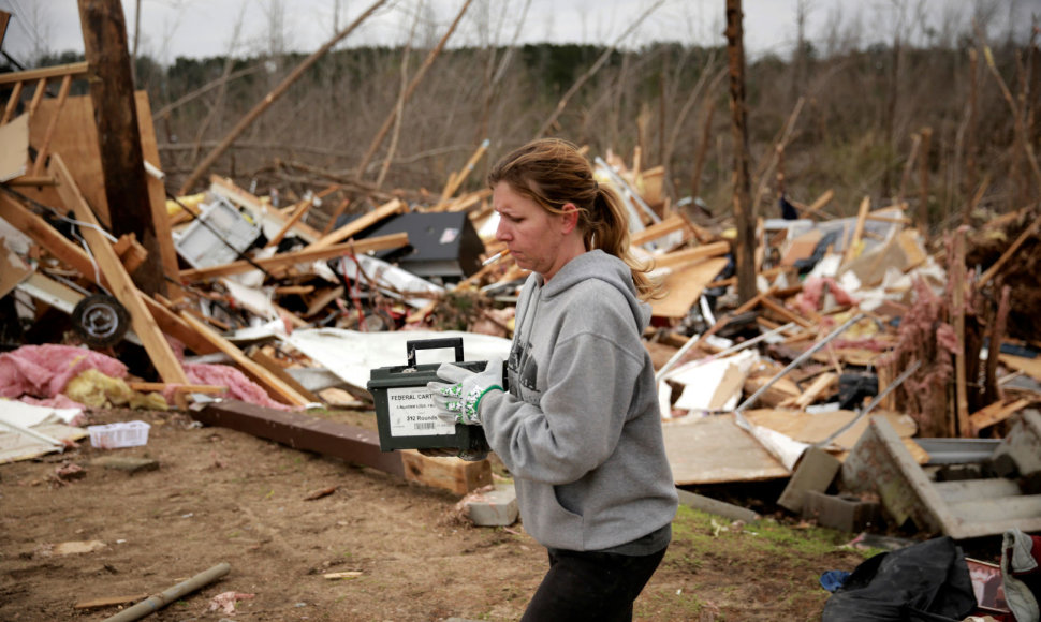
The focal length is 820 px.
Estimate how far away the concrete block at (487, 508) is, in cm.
449.6
